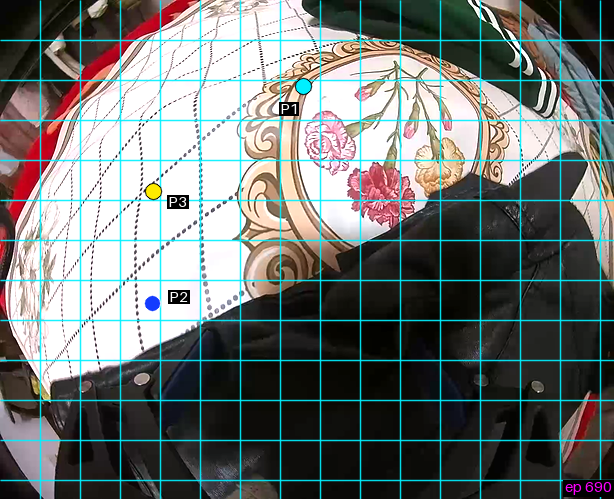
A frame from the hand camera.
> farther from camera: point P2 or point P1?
Point P1.
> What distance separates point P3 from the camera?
14.1 cm.
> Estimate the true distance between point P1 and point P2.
19.6 cm.
